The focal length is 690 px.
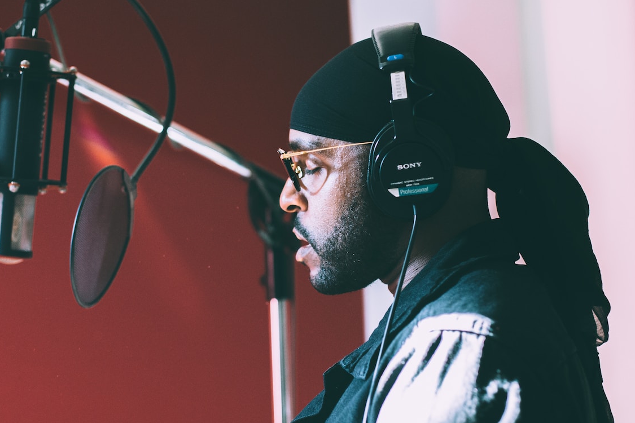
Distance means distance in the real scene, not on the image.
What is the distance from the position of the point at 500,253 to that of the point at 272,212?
597 mm

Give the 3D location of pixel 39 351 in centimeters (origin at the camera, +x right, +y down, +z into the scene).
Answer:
(-62, 31, 151)

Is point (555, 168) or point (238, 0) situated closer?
point (555, 168)

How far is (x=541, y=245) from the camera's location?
88 centimetres

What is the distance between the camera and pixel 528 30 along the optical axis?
1.99 meters

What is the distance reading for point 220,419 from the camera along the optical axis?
163cm

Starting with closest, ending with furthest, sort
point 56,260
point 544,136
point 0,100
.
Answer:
point 0,100 → point 56,260 → point 544,136

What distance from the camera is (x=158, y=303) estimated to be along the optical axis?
1.62m

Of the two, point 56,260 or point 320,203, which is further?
point 56,260

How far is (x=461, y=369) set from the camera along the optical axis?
63cm

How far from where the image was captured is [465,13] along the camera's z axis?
196cm

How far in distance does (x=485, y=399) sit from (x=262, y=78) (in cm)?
131

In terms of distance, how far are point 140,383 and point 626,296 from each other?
1203 millimetres

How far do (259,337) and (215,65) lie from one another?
0.69 metres

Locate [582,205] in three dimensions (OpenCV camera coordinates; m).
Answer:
(0.35, -0.01, 0.92)

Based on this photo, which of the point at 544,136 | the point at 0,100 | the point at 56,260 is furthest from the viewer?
the point at 544,136

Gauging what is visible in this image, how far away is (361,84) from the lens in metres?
0.90

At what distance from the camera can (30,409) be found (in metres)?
1.49

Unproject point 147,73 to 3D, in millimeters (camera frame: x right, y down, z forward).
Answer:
(-412, -335, 1672)

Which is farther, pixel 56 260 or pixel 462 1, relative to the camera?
pixel 462 1

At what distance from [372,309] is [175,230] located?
1.81 feet

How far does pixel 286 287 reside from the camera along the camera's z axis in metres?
1.36

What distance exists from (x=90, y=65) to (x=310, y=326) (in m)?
0.83
